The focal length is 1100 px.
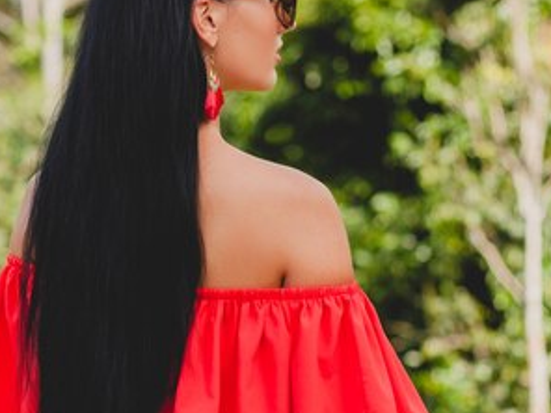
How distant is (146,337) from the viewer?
1.16 m

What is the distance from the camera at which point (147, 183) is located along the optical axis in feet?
3.75

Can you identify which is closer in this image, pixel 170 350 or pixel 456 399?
pixel 170 350

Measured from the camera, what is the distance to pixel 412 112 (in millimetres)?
6857

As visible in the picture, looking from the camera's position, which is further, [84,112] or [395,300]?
[395,300]

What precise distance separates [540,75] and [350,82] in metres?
1.33

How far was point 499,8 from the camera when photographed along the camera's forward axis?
629 centimetres

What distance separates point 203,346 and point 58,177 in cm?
25

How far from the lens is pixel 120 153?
1164 mm

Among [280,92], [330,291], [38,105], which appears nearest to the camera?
[330,291]

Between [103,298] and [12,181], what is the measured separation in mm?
8881

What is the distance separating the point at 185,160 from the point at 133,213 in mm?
77

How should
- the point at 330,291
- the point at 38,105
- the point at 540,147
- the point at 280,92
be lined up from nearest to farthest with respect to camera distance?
the point at 330,291 < the point at 540,147 < the point at 280,92 < the point at 38,105

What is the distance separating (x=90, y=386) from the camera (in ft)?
3.89

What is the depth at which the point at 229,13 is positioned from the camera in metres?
1.17

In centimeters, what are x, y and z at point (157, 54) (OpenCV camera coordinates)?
(-12, -16, 115)

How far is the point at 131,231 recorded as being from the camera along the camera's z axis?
115cm

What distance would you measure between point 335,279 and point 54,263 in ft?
1.03

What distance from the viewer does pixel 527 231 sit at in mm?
6052

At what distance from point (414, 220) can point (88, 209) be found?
18.4ft

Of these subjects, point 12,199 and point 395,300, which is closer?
point 395,300

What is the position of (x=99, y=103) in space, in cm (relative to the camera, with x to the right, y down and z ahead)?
(-19, -11, 118)

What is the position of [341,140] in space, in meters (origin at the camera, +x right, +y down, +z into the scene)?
(0.44, -0.44, 7.44)
